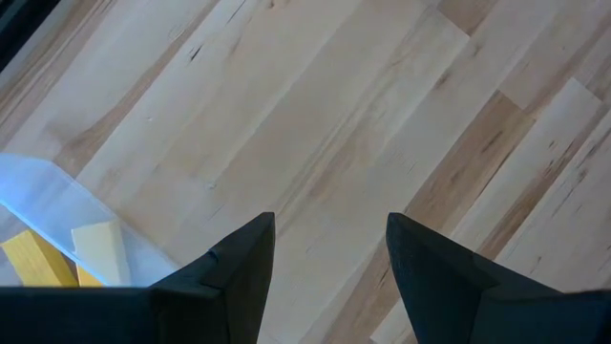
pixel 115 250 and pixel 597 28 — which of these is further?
pixel 597 28

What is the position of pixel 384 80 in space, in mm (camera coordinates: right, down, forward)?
(64, -78, 256)

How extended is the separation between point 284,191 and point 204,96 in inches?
3.97

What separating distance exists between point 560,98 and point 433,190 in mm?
136

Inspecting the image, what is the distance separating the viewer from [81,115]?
245mm

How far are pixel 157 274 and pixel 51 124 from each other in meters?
0.146

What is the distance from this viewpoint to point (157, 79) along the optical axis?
247mm

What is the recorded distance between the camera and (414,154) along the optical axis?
257mm

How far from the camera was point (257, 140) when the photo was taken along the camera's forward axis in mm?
251

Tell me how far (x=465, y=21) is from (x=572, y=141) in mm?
138

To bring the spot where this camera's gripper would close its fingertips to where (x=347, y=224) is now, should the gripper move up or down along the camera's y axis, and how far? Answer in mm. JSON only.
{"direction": "down", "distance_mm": 21}

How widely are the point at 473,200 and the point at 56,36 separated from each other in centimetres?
36.4

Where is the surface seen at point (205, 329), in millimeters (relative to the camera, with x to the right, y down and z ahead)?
(-16, 24, 47)

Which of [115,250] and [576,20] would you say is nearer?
[115,250]

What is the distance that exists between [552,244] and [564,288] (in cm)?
4.0

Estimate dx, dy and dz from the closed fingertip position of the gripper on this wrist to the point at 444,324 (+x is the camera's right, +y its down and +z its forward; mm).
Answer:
(22, 16, -37)

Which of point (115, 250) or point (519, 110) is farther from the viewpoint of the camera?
point (519, 110)

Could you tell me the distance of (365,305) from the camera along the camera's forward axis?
256mm

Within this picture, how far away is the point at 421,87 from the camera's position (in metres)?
0.257

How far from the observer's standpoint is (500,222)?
260 mm

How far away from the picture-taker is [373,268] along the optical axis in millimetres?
256

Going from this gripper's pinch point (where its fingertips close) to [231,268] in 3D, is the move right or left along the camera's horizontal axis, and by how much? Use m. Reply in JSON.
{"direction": "left", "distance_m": 0.026}

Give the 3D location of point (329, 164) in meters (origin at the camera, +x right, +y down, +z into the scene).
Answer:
(0.018, -0.008, 0.254)

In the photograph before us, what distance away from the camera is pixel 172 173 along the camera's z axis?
0.248 meters

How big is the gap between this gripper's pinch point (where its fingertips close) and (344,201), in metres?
0.147
